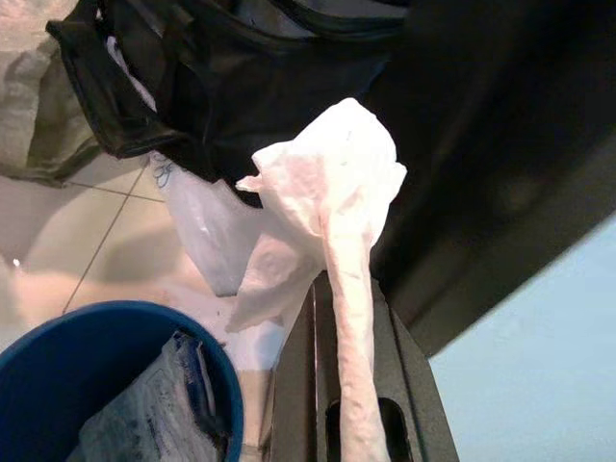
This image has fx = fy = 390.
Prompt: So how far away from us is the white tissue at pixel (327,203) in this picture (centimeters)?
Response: approx. 9.4 cm

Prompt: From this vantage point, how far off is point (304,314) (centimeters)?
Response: approx. 8.5 cm

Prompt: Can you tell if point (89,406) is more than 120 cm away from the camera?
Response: nope

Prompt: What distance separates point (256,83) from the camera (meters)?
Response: approx. 0.373 m

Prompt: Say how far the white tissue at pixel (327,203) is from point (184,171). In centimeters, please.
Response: approx. 55.2 cm

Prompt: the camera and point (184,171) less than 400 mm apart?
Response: nope

